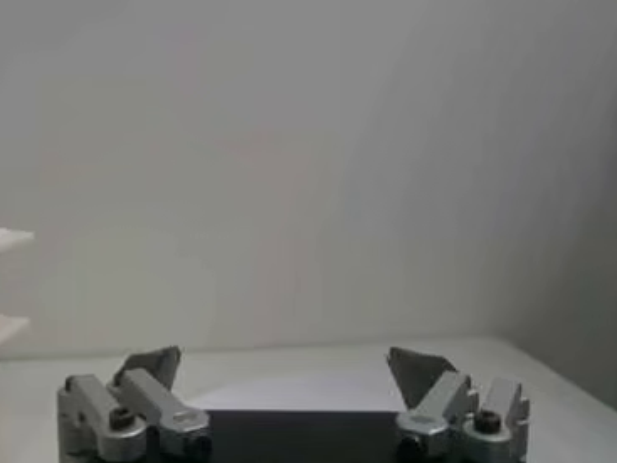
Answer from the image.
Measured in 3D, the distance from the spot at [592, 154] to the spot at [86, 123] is 599 mm.
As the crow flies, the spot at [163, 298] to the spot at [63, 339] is 131 mm.
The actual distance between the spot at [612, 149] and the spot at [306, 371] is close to 455 mm.
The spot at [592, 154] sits 692 mm from the camera.
